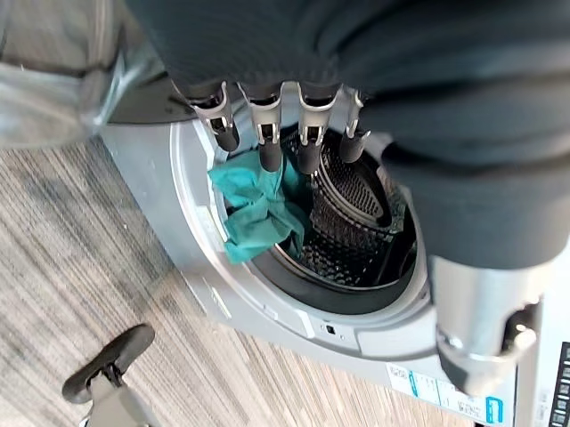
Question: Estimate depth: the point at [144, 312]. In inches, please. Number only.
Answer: 23.3

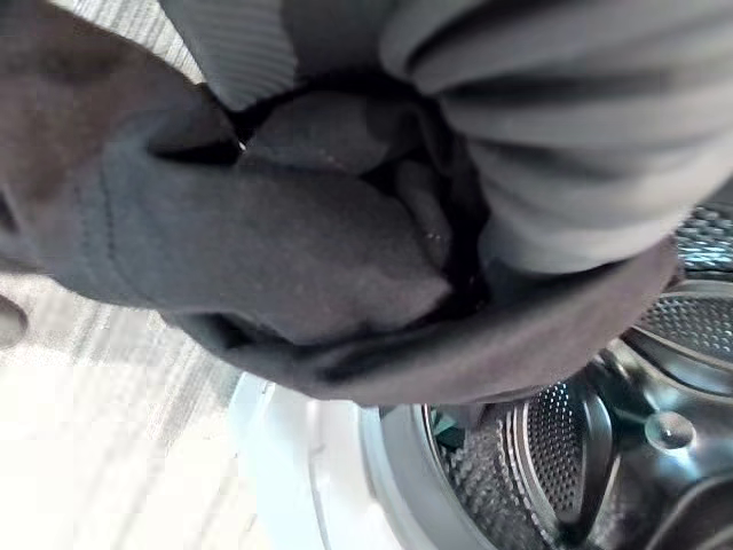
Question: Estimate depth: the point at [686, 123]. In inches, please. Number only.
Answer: 1.7

